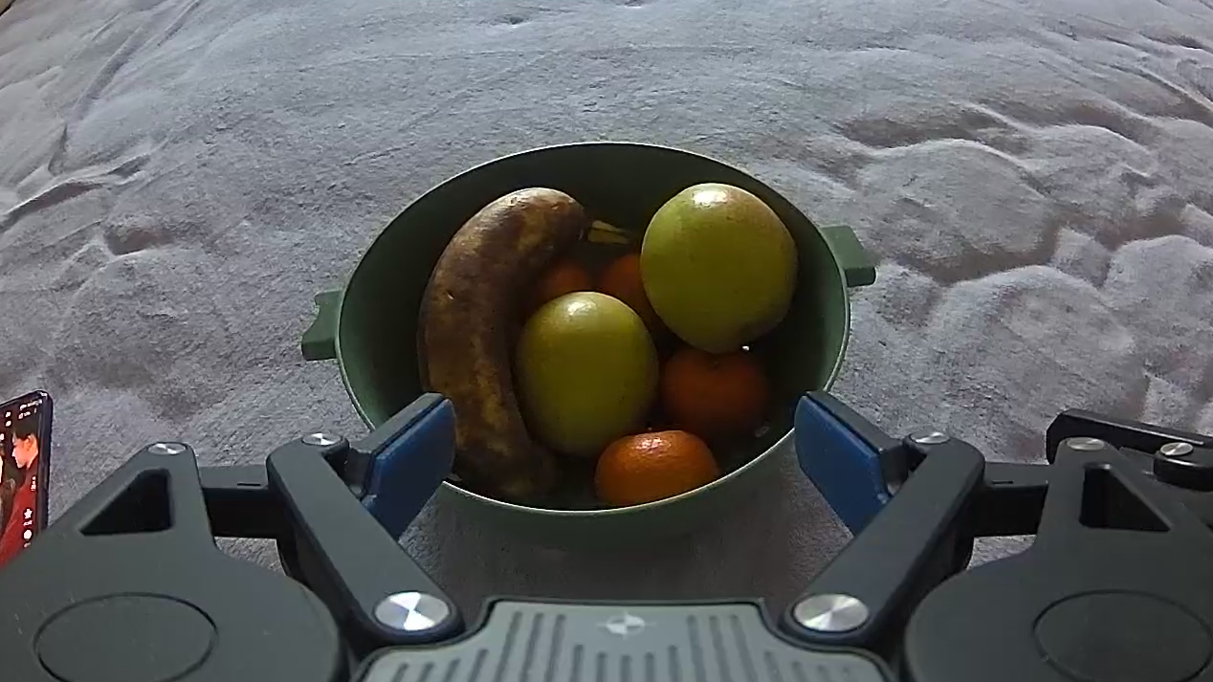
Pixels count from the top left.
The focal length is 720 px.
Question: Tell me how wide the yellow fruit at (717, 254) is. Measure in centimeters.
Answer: 6.4 cm

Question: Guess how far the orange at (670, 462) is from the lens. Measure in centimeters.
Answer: 24.9 cm

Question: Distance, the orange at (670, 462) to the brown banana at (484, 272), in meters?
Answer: 0.104 m

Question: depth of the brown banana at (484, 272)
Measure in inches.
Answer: 11.1 in

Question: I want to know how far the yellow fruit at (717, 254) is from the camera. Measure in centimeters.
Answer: 28.2 cm

